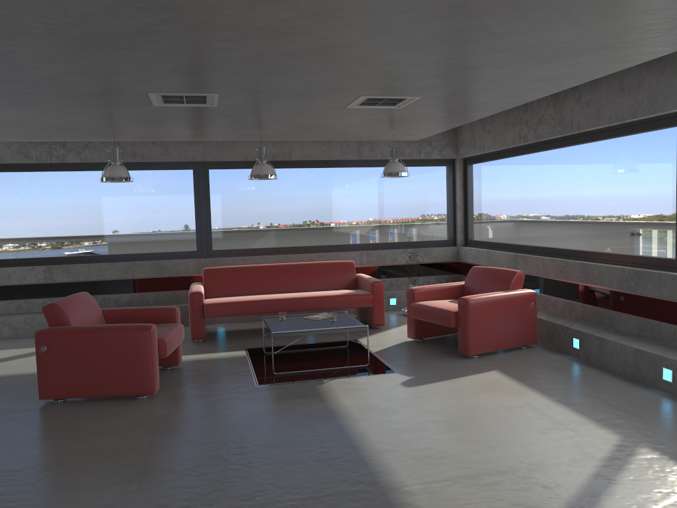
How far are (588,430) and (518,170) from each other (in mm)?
4850

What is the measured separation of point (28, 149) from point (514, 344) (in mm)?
7125

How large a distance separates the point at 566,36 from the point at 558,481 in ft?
8.70

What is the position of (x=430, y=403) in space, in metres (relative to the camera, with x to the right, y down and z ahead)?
(0.78, 1.26, 4.95)

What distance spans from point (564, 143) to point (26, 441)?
253 inches

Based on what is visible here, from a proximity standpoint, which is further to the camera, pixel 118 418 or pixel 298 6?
pixel 118 418

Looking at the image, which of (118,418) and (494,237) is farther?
(494,237)

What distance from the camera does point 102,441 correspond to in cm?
432

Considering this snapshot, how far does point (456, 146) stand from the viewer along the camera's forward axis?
9.87m

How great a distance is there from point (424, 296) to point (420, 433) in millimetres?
3046

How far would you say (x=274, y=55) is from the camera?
147 inches

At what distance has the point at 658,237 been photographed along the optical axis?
5.83m

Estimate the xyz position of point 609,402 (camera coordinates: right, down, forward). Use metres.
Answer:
(2.23, 1.22, 4.83)

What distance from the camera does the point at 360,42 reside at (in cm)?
351

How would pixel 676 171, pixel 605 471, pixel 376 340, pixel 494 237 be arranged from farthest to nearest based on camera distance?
pixel 494 237
pixel 376 340
pixel 676 171
pixel 605 471

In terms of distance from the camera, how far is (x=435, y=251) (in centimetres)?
991

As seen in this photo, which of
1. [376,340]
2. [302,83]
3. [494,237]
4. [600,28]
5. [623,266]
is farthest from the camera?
[494,237]

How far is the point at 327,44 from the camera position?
3.53 metres

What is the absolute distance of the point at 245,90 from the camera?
477cm

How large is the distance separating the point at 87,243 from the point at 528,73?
6898 millimetres

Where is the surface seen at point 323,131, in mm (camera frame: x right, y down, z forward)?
(-187, -1540, 7361)

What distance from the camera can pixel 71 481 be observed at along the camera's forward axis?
3.67 m
